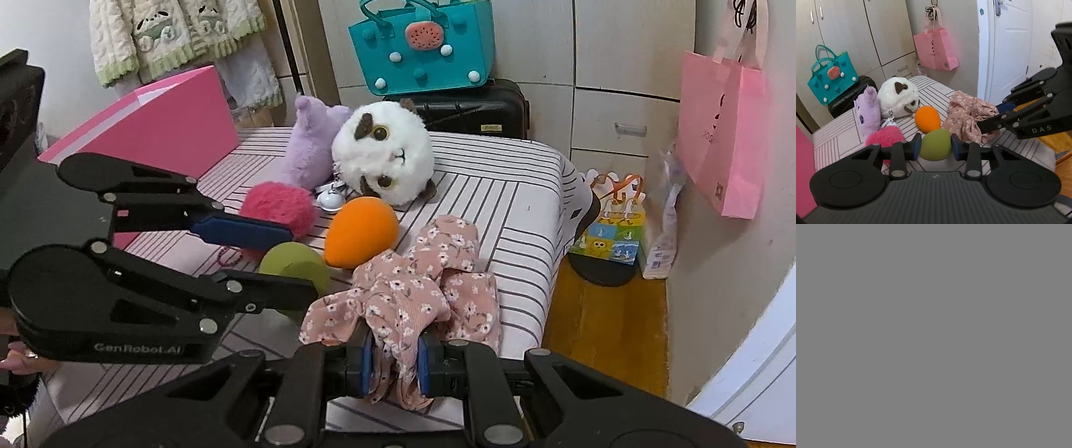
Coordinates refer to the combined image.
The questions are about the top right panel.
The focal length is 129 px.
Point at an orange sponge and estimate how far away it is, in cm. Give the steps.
Position in the image: (928, 119)
Endpoints: (915, 123), (939, 114)
Apparent size = √((939 - 915)² + (123 - 114)²) = 26 px
Physical size ≈ 4.0 cm
Depth = focal length × physical size / apparent size = 129 × 4.0 / 26 = 19.8 cm
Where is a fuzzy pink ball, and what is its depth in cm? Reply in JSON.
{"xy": [885, 136], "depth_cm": 16.5}
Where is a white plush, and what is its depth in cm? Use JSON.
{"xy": [897, 98], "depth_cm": 20.0}
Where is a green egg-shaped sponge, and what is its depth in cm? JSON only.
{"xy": [934, 150], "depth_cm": 14.2}
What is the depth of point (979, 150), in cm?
8.9
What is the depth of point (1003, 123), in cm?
13.6
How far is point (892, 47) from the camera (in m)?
0.919
